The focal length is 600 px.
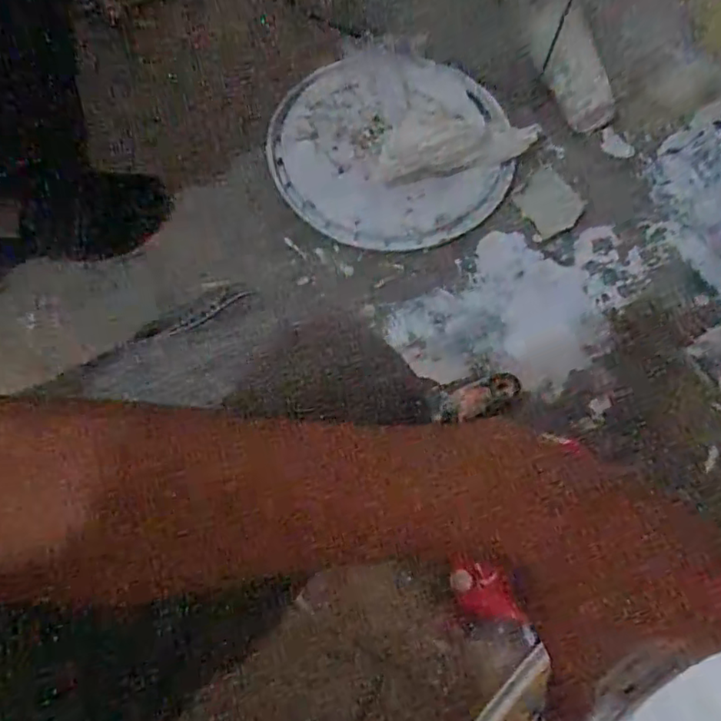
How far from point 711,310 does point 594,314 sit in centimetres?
13.1

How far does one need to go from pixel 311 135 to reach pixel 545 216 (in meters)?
0.307

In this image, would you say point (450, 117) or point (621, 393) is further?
point (450, 117)

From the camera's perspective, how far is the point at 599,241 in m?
0.709

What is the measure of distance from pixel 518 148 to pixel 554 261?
0.157 meters

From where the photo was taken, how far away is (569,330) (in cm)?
66.6

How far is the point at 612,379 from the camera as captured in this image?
0.644 metres

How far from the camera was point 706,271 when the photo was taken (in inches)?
26.94

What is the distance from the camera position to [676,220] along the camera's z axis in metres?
0.724

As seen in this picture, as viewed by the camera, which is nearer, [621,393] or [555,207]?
[621,393]

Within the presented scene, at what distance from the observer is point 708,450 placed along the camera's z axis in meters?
0.609

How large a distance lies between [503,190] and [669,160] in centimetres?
20.7

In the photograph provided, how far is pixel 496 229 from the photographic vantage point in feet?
2.346

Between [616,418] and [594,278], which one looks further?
[594,278]

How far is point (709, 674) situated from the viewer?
0.440 meters

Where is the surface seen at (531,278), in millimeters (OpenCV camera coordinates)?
(198, -95, 696)

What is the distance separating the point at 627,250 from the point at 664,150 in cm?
15.0

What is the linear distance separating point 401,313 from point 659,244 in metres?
0.320

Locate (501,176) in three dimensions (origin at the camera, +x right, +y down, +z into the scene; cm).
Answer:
(17.1, -22.3, 73.0)

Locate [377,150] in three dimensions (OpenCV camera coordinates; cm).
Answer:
(2.1, -25.3, 72.3)

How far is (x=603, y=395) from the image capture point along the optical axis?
0.639 metres
